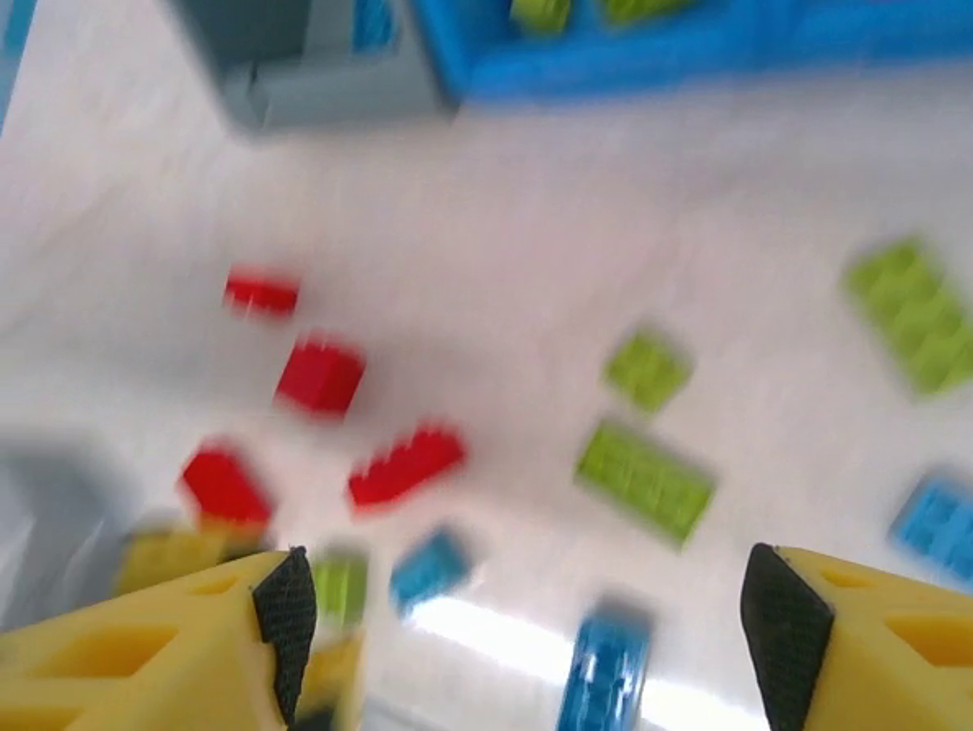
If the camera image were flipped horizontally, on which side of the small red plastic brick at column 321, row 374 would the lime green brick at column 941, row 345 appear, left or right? left
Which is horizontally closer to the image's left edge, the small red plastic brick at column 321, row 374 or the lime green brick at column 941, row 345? the small red plastic brick
